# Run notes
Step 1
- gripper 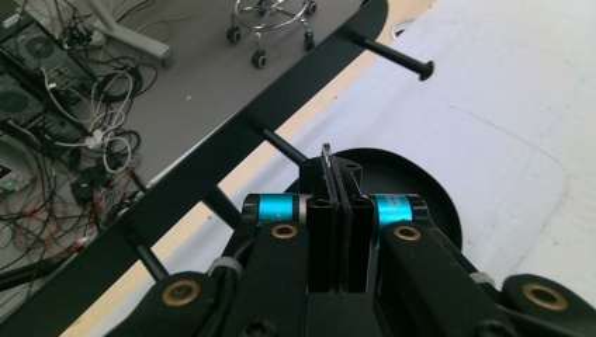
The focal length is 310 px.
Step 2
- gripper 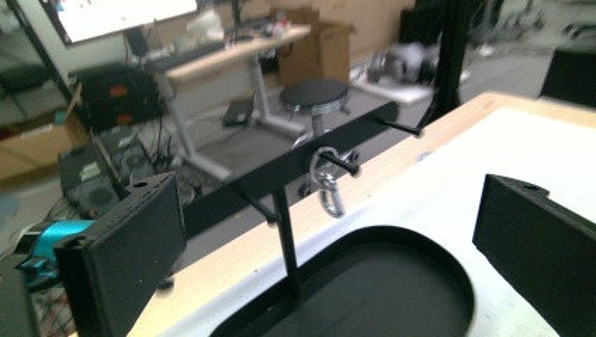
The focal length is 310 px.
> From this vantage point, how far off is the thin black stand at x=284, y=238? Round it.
10 inches
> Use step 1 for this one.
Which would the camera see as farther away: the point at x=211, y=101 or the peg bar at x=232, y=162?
the point at x=211, y=101
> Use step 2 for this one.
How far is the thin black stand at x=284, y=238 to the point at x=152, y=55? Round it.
60 inches
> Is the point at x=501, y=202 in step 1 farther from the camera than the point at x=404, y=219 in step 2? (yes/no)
no
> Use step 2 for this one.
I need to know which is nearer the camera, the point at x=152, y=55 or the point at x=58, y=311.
the point at x=58, y=311
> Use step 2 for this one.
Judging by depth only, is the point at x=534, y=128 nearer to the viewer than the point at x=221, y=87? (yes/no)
yes
